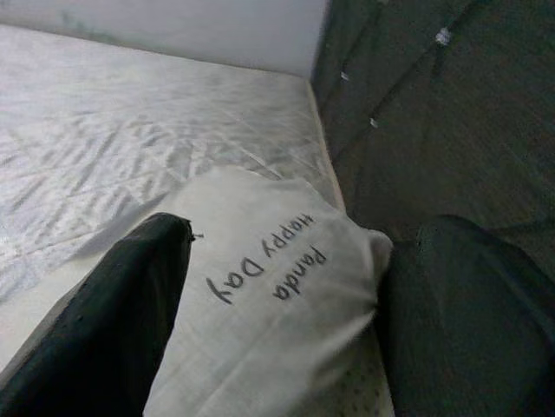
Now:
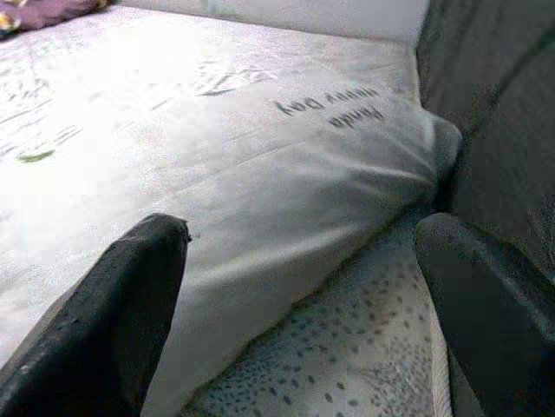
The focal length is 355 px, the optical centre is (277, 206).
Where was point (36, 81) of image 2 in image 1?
out of view
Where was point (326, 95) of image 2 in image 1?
[262, 244]
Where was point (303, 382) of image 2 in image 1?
out of view
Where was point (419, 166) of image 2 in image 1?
[364, 305]
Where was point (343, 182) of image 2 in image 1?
[305, 385]
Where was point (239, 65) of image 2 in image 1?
[125, 117]
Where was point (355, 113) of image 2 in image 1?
[298, 268]
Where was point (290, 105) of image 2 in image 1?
[225, 281]
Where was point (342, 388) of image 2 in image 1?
out of view
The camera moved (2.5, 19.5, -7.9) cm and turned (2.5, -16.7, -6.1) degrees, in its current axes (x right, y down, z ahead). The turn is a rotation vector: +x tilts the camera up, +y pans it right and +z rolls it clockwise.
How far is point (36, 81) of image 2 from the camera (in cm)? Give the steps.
In image 1: out of view, so can't triangulate
Estimated depth ≈ 82.9 cm
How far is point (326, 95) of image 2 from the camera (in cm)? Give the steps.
In image 1: (262, 244)
Lens distortion: small
Corrected for the turn = (262, 244) rotated by (-2.5, 16.7, 6.1) degrees = (362, 265)
Disparity in y = 265 - 95 = 170 px
Pixels from centre = 265 - 206 = 59 px
Depth = (focal length * move down - pixels from centre * move ahead) / disparity = (355 * 19.5 - 59 * (-7.9)) / 170 = (6922.5 - (-466.1)) / 170 = 7388.6 / 170 = 43.5 cm
